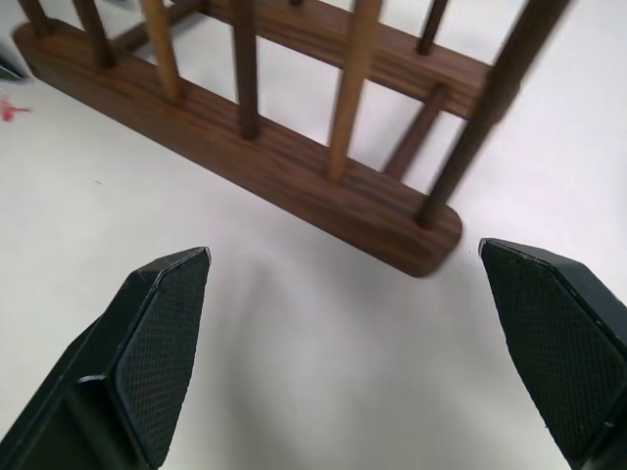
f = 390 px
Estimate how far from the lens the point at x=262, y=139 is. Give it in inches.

Roughly 6.0 inches from the viewpoint.

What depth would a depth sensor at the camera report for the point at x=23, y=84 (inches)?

Around 7.2 inches.

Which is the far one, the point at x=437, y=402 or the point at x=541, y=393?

The point at x=437, y=402 is further.

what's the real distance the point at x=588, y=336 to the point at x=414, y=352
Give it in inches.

I get 2.7 inches.

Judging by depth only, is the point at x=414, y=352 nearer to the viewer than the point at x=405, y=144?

Yes.

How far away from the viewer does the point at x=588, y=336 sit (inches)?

Looks like 2.5 inches.

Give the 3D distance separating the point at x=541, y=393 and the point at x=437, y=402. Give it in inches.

It comes to 1.7 inches.

